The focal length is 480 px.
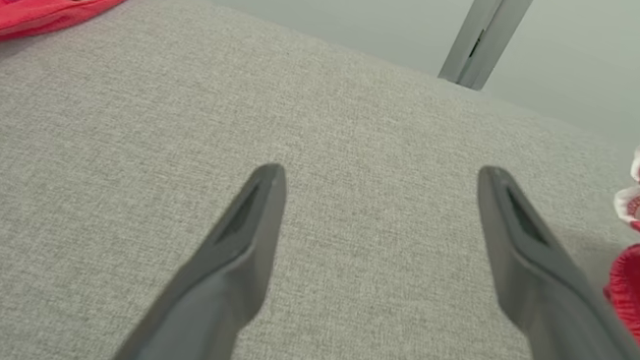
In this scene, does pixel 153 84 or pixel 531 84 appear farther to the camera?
pixel 531 84

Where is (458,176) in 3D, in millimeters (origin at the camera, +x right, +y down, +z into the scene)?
(88, -2, 297)

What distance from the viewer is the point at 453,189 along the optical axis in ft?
0.93

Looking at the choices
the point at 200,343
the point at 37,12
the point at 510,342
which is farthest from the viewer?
the point at 37,12

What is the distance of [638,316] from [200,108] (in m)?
0.25

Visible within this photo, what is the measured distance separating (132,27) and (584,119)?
0.69 meters

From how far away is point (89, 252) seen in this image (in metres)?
0.20

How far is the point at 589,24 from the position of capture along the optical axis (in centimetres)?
64.7

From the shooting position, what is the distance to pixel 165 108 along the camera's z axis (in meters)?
0.27

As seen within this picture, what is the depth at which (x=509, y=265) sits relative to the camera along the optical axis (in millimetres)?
80

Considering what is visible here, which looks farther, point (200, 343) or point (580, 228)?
point (580, 228)

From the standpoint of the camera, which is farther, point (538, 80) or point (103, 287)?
point (538, 80)

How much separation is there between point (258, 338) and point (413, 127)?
0.19 meters

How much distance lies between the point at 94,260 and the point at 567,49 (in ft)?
2.29

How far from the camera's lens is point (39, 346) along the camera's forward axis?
0.560 ft

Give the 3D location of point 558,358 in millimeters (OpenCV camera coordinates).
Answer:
(34, 25, 65)

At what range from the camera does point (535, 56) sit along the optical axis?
2.253 feet

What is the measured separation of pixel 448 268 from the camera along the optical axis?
237 millimetres

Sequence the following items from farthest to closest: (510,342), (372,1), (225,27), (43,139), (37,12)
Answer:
(372,1), (225,27), (37,12), (43,139), (510,342)

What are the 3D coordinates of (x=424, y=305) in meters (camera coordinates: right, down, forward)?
(0.048, 0.057, 0.218)

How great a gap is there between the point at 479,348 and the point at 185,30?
0.29 m

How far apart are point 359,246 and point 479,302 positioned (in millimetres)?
63

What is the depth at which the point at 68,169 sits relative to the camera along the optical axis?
0.23m
